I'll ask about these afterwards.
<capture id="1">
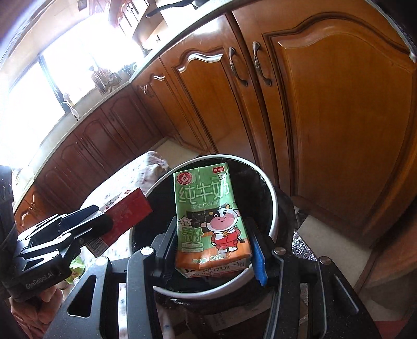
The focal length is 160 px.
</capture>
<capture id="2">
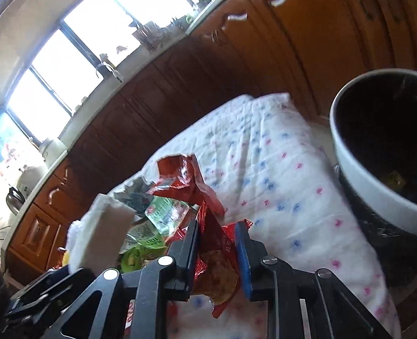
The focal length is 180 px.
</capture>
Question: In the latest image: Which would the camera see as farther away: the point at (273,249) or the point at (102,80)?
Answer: the point at (102,80)

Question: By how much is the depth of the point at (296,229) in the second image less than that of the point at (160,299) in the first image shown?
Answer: 3.9 cm

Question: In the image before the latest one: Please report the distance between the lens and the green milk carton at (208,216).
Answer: around 10.4 cm

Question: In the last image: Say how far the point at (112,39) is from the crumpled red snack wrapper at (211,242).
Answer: around 221.6 cm

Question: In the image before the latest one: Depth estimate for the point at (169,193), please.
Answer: around 25.9 cm

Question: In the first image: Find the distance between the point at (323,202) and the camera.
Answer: around 42.9 cm

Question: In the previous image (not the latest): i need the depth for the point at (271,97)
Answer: around 33.1 cm

